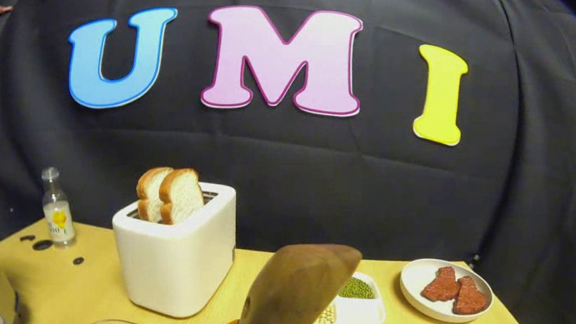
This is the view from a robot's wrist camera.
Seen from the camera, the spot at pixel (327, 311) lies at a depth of 341 millimeters.
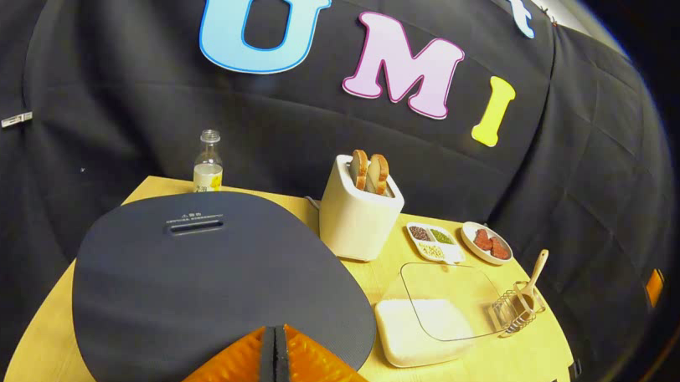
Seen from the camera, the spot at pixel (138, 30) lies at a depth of 400 millimeters.
